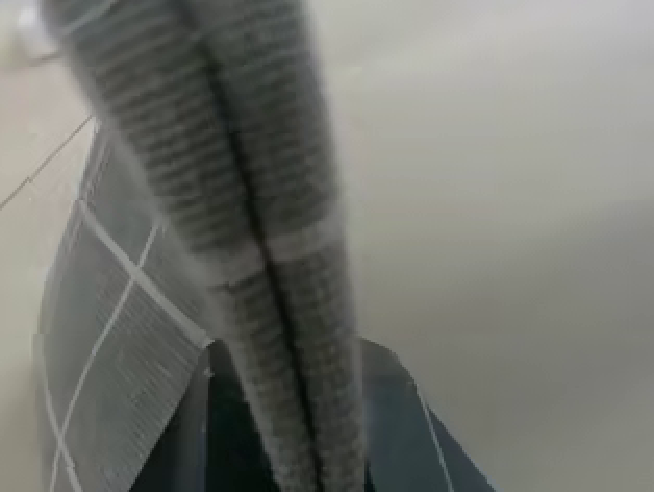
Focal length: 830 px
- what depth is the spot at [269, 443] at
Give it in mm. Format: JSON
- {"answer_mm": 61}
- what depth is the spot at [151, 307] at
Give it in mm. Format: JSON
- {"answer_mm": 113}
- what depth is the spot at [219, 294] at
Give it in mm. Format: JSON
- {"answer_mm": 60}
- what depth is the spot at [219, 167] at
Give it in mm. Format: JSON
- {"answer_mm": 60}
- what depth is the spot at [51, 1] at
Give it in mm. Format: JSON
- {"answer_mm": 61}
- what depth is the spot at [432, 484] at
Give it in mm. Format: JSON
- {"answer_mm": 63}
